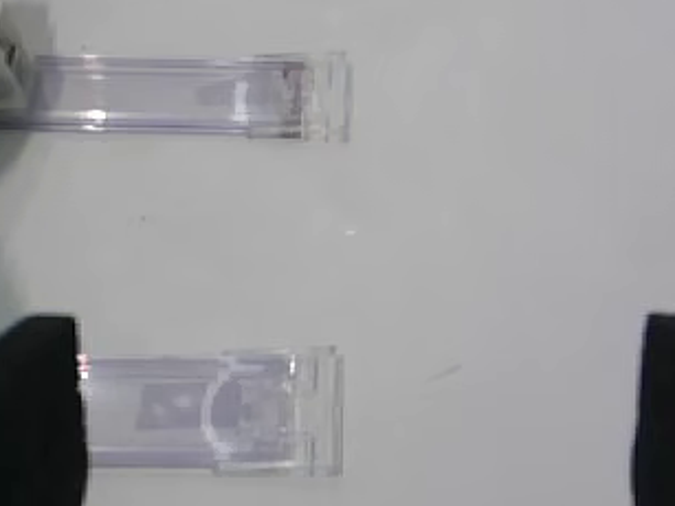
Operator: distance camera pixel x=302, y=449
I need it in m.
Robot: 0.336 m or so.
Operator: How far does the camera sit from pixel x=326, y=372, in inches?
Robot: 13.7 in from the camera.
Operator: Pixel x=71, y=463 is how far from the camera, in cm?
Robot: Pixel x=71, y=463 sits about 12.0 cm away.
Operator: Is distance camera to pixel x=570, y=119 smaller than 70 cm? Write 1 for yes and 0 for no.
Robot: 1
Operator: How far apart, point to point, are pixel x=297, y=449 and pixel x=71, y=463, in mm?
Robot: approx 220 mm
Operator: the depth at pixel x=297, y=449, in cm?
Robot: It's about 33.6 cm away.
